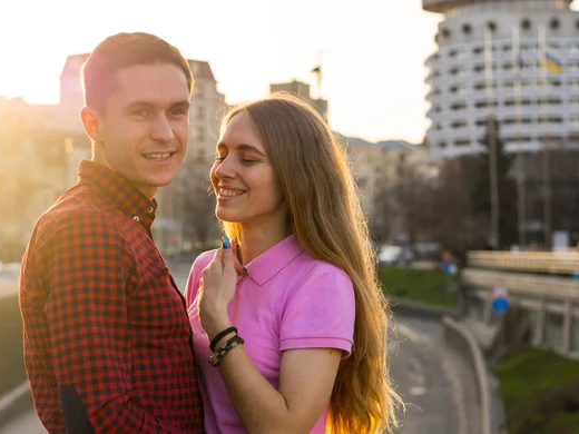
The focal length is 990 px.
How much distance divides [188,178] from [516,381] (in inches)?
1873

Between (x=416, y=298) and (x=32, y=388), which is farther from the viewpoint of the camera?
(x=416, y=298)

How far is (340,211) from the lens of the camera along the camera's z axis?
3241 millimetres

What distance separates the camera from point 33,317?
274cm

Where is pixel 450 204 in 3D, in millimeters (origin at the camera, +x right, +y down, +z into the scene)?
(11214, -893, 69248)

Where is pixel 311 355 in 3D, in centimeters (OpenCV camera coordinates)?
(6, 41, 296)

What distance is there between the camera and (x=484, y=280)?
1655 inches

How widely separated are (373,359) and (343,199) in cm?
54

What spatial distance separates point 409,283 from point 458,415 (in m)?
31.6

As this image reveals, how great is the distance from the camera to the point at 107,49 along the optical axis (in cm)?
292

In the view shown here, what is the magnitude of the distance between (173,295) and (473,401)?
28.3 m

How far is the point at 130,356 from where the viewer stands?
268cm

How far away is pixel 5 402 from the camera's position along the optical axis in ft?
61.9

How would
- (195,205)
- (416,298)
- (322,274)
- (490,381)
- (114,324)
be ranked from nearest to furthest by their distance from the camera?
(114,324) < (322,274) < (490,381) < (416,298) < (195,205)

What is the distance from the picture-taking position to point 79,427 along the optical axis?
2.53m

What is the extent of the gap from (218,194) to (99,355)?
924mm

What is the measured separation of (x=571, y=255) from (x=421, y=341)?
12.2 meters

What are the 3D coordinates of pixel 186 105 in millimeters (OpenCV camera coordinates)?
(-320, -348, 3073)

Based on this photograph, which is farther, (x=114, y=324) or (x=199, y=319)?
(x=199, y=319)

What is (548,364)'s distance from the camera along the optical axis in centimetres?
2677

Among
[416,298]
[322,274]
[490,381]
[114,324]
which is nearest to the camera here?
[114,324]

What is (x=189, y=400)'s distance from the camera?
2.90 metres

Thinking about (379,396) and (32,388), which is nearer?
(32,388)
